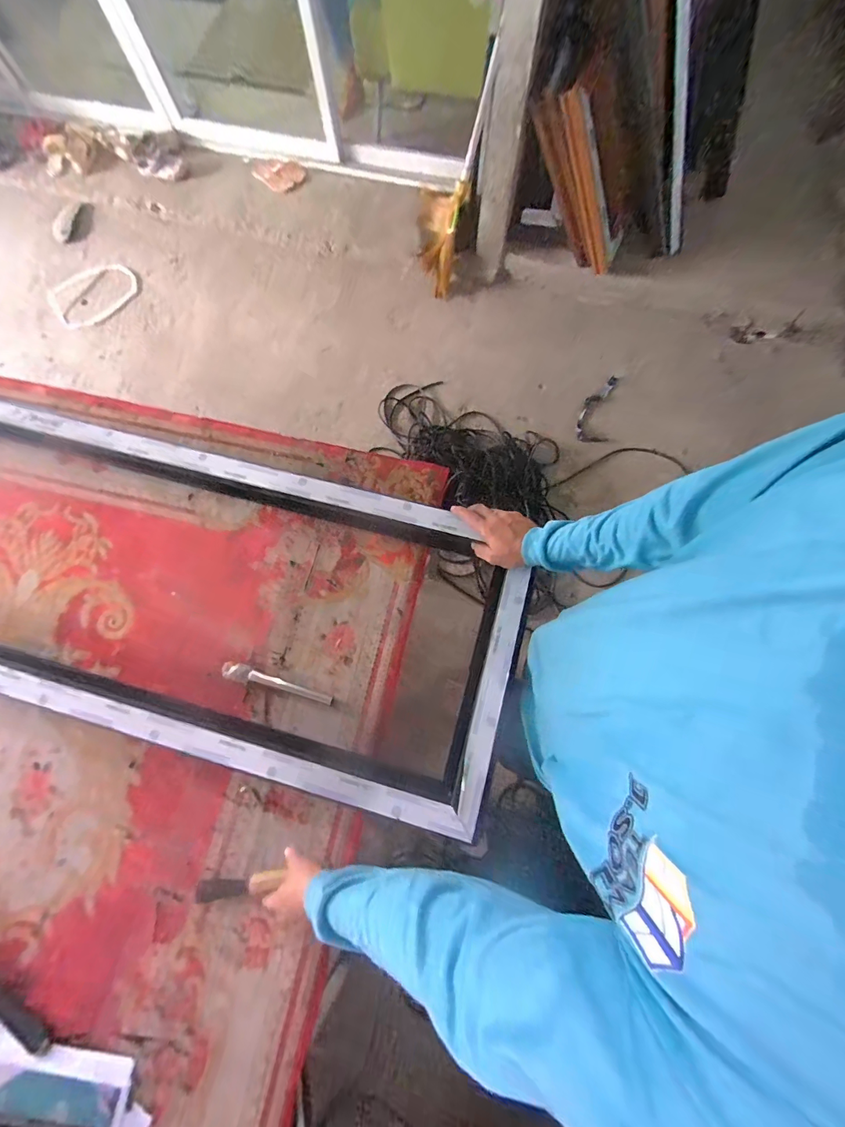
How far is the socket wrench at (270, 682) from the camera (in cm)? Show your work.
Edge pixels: (221, 668), (333, 698)
Physical size across the line of sight ~ 19.9 cm
Size in pixels = sqrt((333 - 221)**2 + (698 - 668)**2) = 116 px
Focal length ~ 400 px
Distance = focal length * physical size / size in pixels = 400 * 19.9 / 116 = 68.6 cm
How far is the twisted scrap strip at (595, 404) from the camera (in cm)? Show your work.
Edge pixels: (611, 376), (599, 443)
Physical size across the line of sight ~ 28.5 cm
Size in pixels = sqrt((611 - 599)**2 + (443 - 376)**2) = 68 px
Distance = focal length * physical size / size in pixels = 400 * 28.5 / 68 = 167.6 cm
